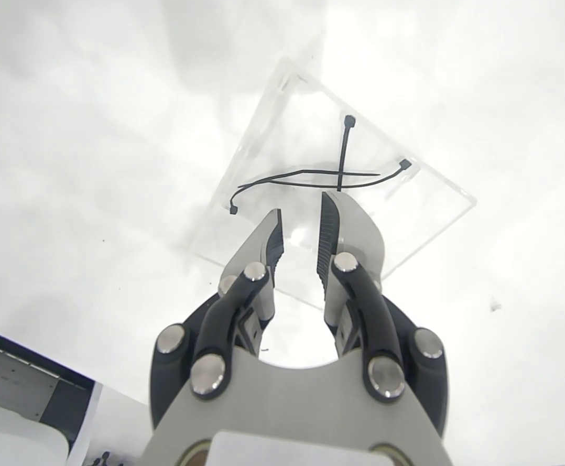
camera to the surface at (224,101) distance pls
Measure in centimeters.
Approx. 11 cm
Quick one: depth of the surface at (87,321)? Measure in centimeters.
Approx. 23 cm
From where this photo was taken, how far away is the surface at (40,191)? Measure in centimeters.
Approx. 15 cm
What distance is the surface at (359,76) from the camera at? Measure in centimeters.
Approx. 10 cm
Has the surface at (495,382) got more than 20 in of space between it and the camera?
Nope
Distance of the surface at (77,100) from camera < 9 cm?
Nope
